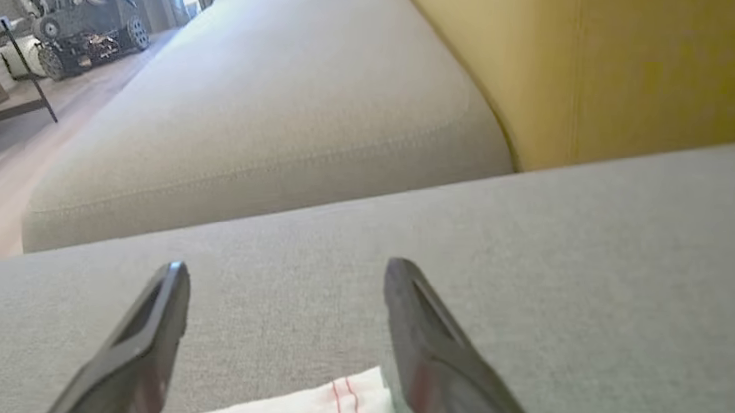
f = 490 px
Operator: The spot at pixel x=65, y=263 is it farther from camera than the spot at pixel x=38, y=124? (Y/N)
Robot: N
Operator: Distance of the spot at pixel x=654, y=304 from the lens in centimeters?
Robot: 21
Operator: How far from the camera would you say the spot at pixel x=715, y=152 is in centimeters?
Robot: 32
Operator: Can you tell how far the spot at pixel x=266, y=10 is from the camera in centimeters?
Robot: 105
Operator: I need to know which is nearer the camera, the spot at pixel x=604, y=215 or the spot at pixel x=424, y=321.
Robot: spot at pixel x=424, y=321
